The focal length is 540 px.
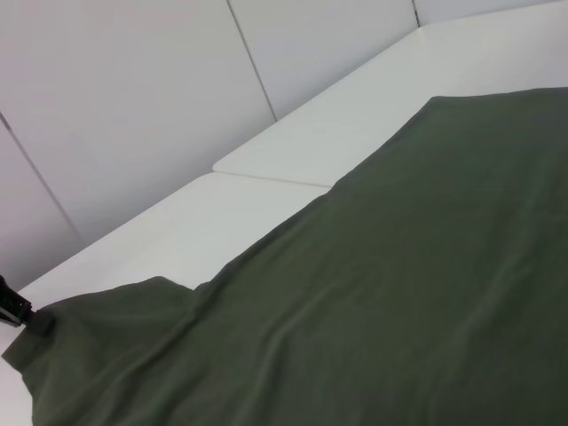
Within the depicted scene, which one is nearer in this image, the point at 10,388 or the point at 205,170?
the point at 10,388

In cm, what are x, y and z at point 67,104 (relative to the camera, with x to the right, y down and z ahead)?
(-32.7, -16.2, 79.8)

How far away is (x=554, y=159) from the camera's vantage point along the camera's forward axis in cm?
49.0

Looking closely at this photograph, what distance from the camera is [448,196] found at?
19.87 inches

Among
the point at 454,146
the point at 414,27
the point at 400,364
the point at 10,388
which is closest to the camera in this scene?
the point at 400,364

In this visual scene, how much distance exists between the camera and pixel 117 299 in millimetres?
576

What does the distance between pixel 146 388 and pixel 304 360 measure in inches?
5.19

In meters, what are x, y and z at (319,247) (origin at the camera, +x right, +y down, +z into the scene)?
(0.029, 0.032, 0.515)

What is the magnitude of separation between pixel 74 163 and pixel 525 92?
635 mm

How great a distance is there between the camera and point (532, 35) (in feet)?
2.618

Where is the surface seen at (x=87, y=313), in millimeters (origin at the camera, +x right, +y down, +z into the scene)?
(-208, 103, 558)

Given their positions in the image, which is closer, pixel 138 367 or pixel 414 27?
pixel 138 367

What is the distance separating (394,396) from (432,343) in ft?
0.154

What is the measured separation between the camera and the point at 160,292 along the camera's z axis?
0.557m

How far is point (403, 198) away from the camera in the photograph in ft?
1.753

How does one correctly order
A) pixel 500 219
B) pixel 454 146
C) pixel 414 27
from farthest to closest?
pixel 414 27, pixel 454 146, pixel 500 219

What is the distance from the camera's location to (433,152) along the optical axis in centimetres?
59.7

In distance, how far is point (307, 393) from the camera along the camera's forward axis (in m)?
0.359

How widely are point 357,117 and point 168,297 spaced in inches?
16.18

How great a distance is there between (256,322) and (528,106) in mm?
392

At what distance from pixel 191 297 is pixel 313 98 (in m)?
0.579

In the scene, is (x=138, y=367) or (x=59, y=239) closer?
(x=138, y=367)

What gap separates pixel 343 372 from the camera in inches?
14.28
